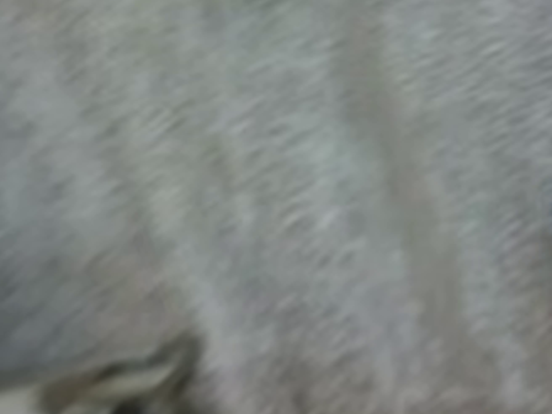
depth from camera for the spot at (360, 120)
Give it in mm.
Around 194 millimeters
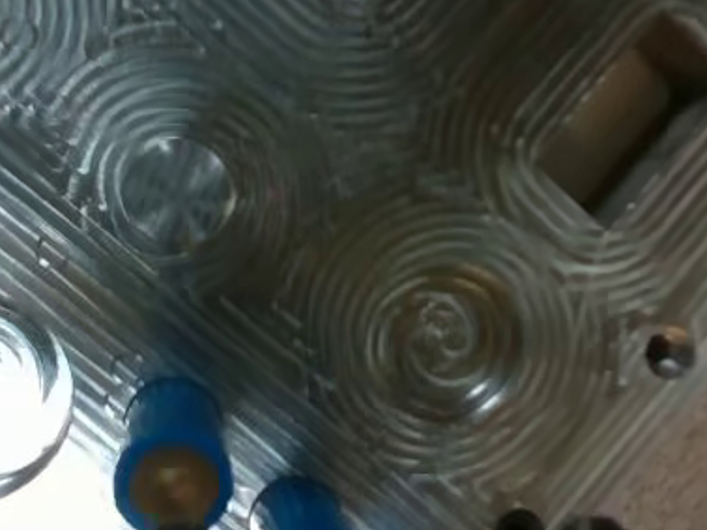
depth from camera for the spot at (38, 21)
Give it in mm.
Around 205 millimeters
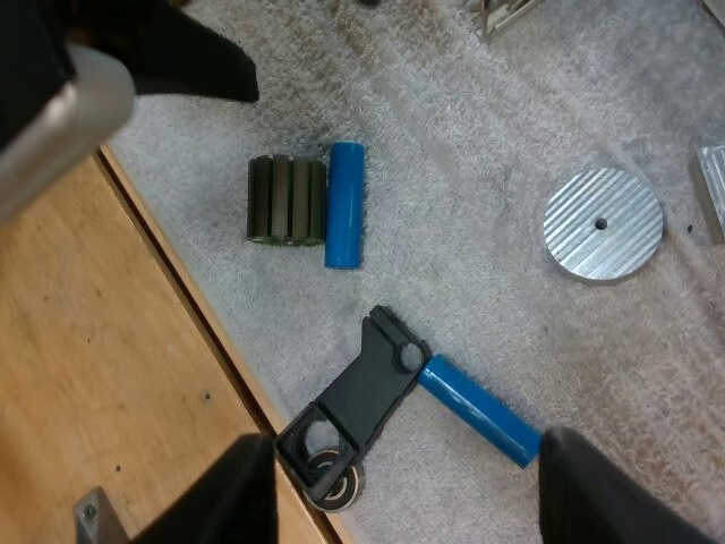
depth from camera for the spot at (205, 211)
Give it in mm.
Around 393 millimeters
